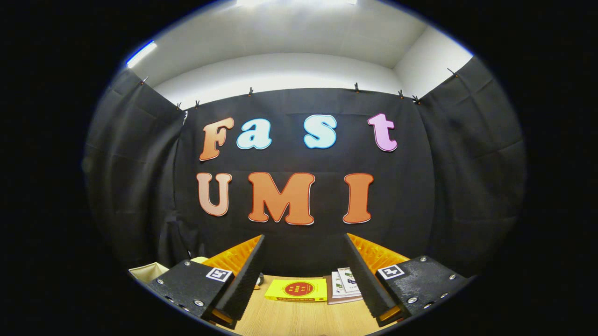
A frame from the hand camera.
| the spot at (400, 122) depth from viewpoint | 80.2cm |
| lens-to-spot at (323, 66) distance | 107.7cm |
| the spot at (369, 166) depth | 76.6cm |
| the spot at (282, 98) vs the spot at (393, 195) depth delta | 15.8cm |
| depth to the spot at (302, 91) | 89.0cm |
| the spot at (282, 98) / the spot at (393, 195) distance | 95.5cm |
